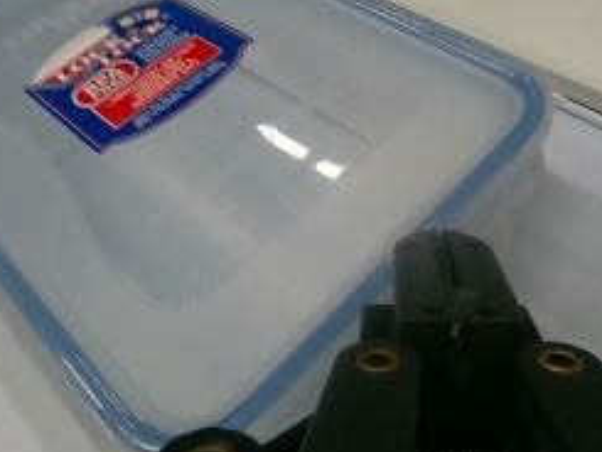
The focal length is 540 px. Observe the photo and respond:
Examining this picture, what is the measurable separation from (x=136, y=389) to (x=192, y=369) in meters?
0.017

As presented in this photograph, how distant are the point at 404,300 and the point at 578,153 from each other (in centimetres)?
14.3

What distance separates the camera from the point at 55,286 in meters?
0.201

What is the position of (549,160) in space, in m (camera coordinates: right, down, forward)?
(0.093, -0.025, 0.190)

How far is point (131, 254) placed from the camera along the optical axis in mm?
203

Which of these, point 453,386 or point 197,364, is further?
point 197,364

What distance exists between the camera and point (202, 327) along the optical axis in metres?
0.179

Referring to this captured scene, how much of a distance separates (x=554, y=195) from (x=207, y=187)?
0.129m

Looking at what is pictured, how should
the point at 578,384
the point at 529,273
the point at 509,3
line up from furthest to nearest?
the point at 509,3
the point at 529,273
the point at 578,384

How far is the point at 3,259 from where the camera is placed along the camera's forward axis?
21.0 cm

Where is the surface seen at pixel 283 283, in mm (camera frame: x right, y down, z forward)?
(-5, 19, 181)

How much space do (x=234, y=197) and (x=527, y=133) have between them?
109mm

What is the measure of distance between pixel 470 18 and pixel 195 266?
0.153 m

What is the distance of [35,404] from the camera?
0.602 ft

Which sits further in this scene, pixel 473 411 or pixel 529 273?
pixel 529 273

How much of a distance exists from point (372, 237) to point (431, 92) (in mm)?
68

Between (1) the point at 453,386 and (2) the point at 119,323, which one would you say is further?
(2) the point at 119,323

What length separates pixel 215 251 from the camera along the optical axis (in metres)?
0.196

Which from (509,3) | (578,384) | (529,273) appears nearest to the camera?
(578,384)

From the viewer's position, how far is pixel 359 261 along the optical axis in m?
0.178

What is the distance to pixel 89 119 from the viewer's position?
248 mm

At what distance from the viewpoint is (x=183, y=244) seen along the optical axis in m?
0.201

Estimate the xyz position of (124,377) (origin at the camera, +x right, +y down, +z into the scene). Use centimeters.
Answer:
(-5.4, 4.7, 17.4)
